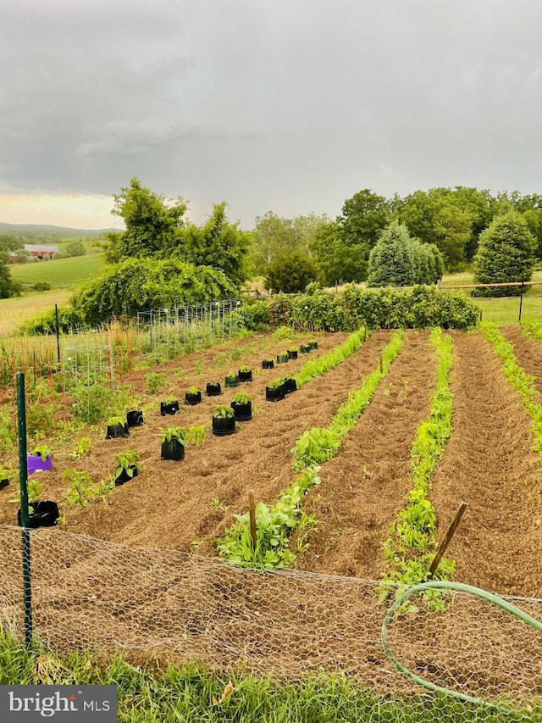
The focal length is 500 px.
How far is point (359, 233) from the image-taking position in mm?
41250

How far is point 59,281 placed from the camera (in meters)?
47.8

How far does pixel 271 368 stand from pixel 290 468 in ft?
19.9

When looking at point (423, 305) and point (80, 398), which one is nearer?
point (80, 398)

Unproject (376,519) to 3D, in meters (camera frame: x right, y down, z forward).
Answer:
(0.88, 1.31, 4.20)

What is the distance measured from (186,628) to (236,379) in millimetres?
6680

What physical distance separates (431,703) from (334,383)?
676cm

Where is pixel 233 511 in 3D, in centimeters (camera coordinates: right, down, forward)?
(-33, 129, 434)

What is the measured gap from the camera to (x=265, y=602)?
3168 millimetres

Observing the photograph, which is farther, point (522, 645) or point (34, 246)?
point (34, 246)

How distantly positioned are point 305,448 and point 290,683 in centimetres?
268

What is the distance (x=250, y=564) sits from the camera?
133 inches

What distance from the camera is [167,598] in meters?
3.20

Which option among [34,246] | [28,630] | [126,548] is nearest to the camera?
[28,630]

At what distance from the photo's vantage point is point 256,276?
3412 cm

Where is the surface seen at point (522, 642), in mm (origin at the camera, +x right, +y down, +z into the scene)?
(1397, 1559, 2787)

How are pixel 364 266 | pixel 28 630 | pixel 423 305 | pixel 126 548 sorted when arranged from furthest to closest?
1. pixel 364 266
2. pixel 423 305
3. pixel 126 548
4. pixel 28 630

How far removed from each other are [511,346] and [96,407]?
9.05 m

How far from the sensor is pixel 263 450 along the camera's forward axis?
5895 mm

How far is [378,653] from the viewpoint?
276 cm

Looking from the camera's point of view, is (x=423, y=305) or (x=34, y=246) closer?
(x=423, y=305)

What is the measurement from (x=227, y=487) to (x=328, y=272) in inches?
1442

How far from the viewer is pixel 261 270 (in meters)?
47.8
